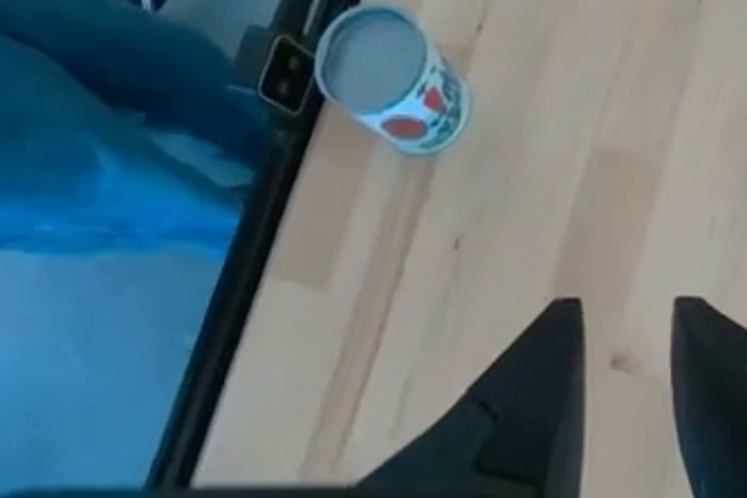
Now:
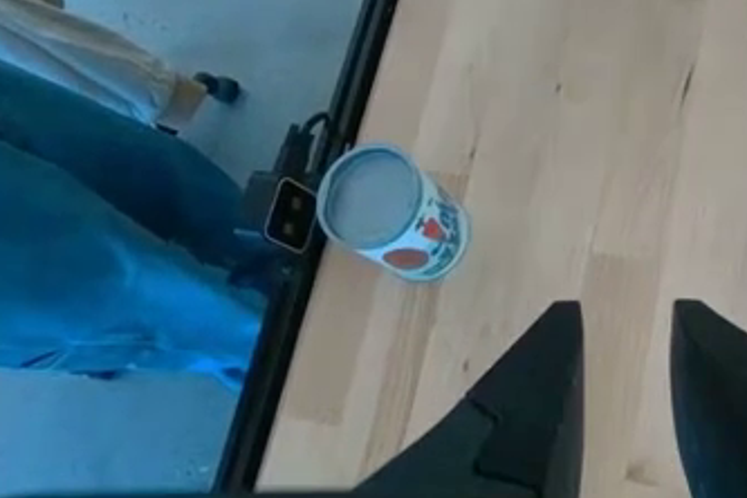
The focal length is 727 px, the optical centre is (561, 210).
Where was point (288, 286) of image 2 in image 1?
[280, 151]
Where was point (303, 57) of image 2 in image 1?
out of view
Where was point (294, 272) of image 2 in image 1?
[288, 136]
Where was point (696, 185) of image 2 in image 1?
[709, 80]
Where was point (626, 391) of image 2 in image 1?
[618, 281]
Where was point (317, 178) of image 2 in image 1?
[316, 37]
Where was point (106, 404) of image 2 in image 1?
[91, 268]
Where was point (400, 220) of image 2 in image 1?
[401, 86]
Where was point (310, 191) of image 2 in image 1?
[308, 52]
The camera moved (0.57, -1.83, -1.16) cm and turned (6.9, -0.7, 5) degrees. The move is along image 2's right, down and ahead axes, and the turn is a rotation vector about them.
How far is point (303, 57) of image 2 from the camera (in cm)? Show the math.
In image 1: out of view, so can't triangulate
Depth by eye ≈ 154.7 cm
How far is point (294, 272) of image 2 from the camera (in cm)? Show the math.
In image 1: (288, 136)
Lens distortion: small
Corrected for the turn = (288, 136) rotated by (-6.9, 0.7, -5) degrees = (297, 247)
Shift in y = 247 − 272 = -25 px
Pixels from centre = 247 − 210 = 37 px
Depth = (focal length × move down − pixels from centre × move ahead) / shift = (727 × (-1.83) − 37 × (-1.16)) / (-25) = (-1330.41 − (-42.92)) / (-25) = -1287.49 / (-25) = 51.5 cm
